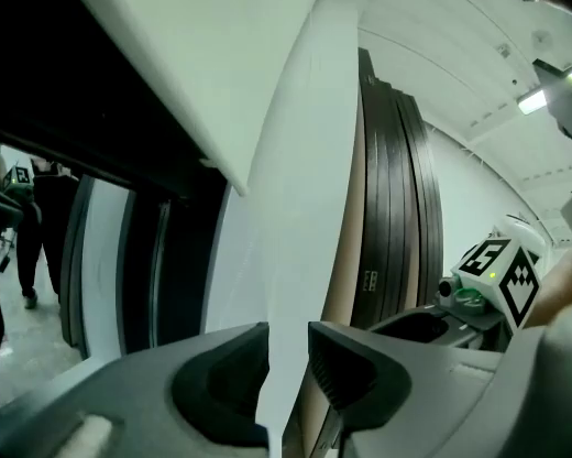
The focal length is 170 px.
Input: Farther one, point (413,162) or point (179,315)?
Output: point (413,162)
Input: is point (406,150) nearer to camera compared to point (179,319)
Output: no
Input: Who's closer to the camera, point (415,176) or point (144,325)?
Output: point (144,325)
Input: how far away is point (155,345) from the camera in this shot
Report lengths in inches.
Output: 9.3in
Input: Please give distance of point (144,325) from point (179,319). Report lengths in inches.
Output: 3.6in
Input: Please compute the straight-line distance between point (406,150) and point (179,315). Report lengths in inches.
Output: 30.1in
Input: Please determine how far apart point (155,345) and point (413,162) are. Report lengths in inches.
Output: 34.2in
